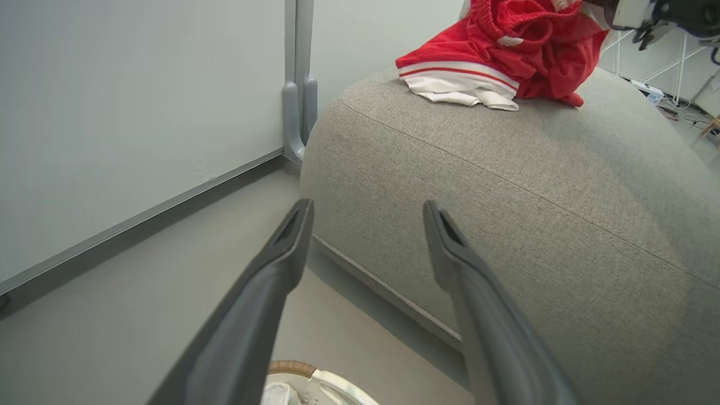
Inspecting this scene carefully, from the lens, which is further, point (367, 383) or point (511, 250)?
point (367, 383)

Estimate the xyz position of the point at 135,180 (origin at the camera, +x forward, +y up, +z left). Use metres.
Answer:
(0.425, 0.019, 0.361)

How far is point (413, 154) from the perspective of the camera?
12.00 inches

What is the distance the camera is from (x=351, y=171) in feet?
1.122

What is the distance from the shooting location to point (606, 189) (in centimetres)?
25.8

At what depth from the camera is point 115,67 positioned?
1.102 ft

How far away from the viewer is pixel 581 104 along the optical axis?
0.378m

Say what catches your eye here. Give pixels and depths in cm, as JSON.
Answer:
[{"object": "grey seat", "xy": [506, 185], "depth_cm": 27.1}, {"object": "clothing", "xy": [495, 61], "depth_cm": 31.7}, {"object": "grey post", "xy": [297, 84], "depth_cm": 63.0}]

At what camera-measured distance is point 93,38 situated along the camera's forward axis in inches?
11.98

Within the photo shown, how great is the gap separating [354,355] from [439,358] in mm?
140

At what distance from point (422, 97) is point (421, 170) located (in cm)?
10.4

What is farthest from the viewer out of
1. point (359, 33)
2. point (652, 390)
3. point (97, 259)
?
point (359, 33)

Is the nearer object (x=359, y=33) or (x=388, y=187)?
(x=388, y=187)

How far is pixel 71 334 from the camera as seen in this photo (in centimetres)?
36.4

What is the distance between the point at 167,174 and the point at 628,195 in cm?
63.2

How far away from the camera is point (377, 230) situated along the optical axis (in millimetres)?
352

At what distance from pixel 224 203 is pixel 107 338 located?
30.5 cm

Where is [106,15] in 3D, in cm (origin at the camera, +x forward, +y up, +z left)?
(30.4, 20.9, 30.3)
